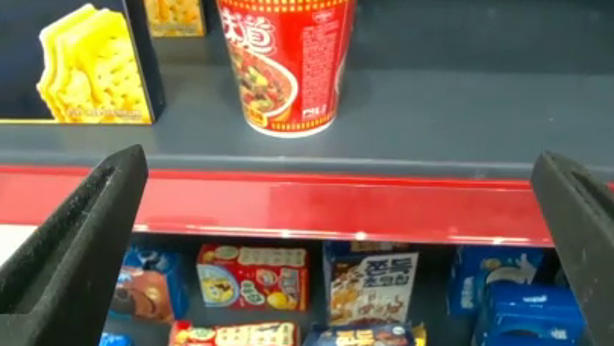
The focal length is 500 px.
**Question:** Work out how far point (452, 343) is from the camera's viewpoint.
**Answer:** About 63.2 cm.

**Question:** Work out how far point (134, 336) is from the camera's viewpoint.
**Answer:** About 64.6 cm.

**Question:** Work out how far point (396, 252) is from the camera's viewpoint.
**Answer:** About 57.7 cm.

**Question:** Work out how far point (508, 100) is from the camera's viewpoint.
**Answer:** About 35.1 cm.

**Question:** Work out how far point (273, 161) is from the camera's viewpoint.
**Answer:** About 30.1 cm.

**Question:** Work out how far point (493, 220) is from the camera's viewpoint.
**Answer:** About 29.6 cm.

